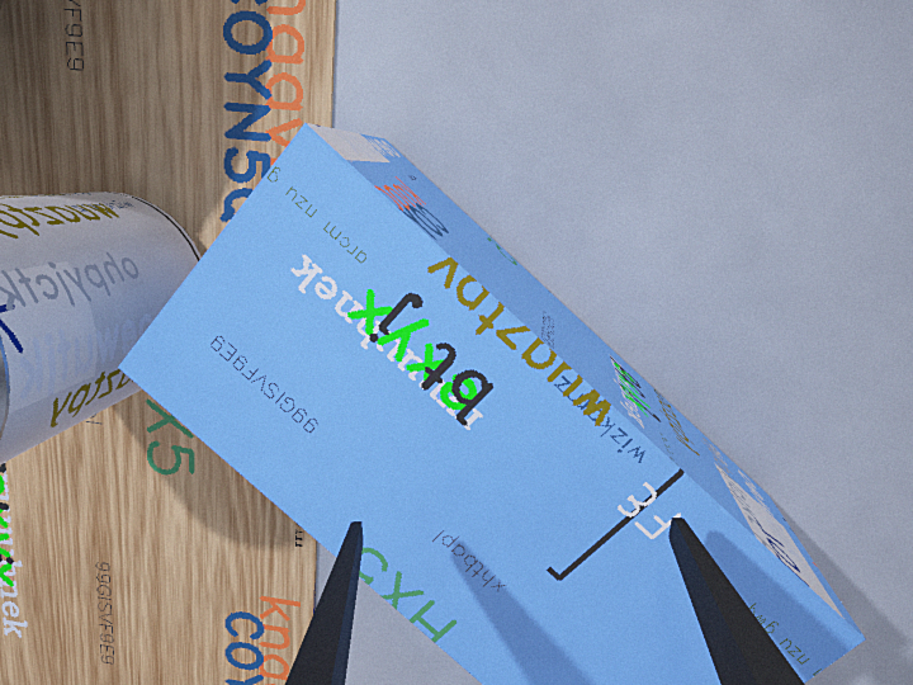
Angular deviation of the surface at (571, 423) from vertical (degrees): 90
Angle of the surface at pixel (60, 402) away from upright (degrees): 0
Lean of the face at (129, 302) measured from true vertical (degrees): 0
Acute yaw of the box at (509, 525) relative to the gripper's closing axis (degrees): 42
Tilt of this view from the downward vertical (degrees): 16
